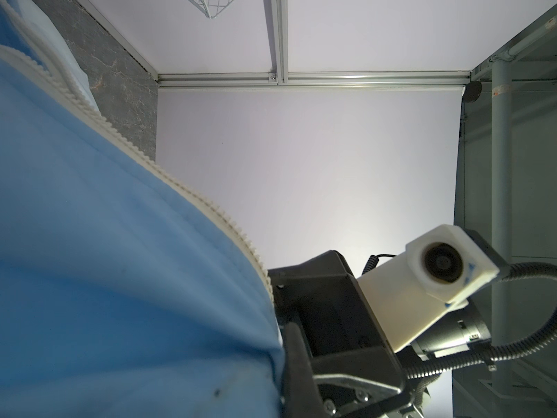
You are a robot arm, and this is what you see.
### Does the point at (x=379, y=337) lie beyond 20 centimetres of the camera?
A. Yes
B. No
B. No

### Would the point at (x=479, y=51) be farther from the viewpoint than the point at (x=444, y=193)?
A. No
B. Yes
A. No

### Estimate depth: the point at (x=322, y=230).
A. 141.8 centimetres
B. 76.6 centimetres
B. 76.6 centimetres

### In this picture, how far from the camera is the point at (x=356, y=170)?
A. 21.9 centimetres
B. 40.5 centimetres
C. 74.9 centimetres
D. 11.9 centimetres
C. 74.9 centimetres

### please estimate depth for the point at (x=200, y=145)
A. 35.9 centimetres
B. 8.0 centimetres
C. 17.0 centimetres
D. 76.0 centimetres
D. 76.0 centimetres

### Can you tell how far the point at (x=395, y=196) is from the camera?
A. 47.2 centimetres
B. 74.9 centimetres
B. 74.9 centimetres

